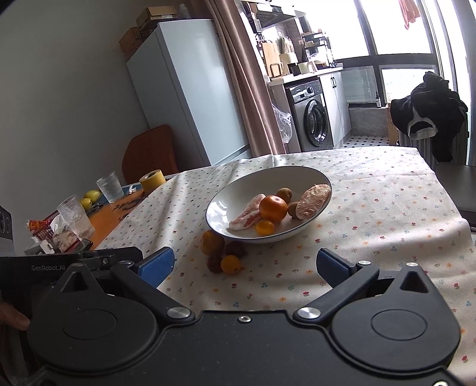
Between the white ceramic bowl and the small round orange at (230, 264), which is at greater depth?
the white ceramic bowl
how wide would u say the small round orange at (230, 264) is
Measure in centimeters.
2.6 cm
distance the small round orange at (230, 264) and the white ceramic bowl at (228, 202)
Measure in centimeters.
15.2 cm
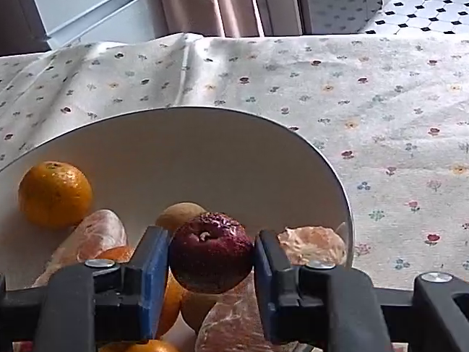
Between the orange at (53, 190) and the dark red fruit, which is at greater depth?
the orange
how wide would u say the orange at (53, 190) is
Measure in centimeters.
4.1 cm
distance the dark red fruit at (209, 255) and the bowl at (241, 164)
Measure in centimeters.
15.7 cm
